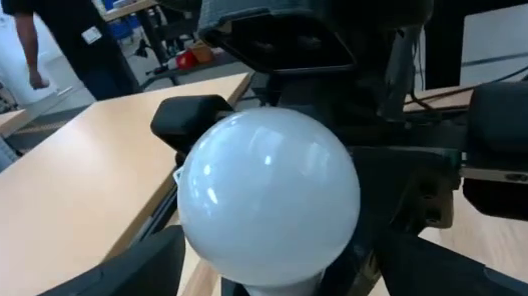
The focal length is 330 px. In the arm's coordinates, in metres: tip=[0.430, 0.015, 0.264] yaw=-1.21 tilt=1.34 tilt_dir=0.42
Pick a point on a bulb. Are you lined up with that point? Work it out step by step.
Bulb: pixel (271, 190)
Where the gripper would land if it went straight down: (282, 239)
Gap right in the picture: about 0.003 m
Gap up in the picture: about -0.013 m, after correcting for the viewing angle (in raw pixels, the point is above the landing spot)
Picture right, in the arm's axes = (cos(yaw), sin(yaw)) = (cos(-1.21), sin(-1.21)) = (0.353, -0.936)
Picture up, in the arm's axes = (-sin(yaw), cos(yaw)) = (0.936, 0.353)
Move = gap right * picture right + gap up * picture up = 0.003 * (0.353, -0.936) + (-0.013) * (0.936, 0.353) = (-0.011, -0.007) m
New position = tip + move = (0.430, 0.015) + (-0.011, -0.007) = (0.419, 0.008) m
Length of the move = sqrt((-0.011)^2 + (-0.007)^2) = 0.013 m
Lined up (within 0.02 m)? 0.013 < 0.02, so yes
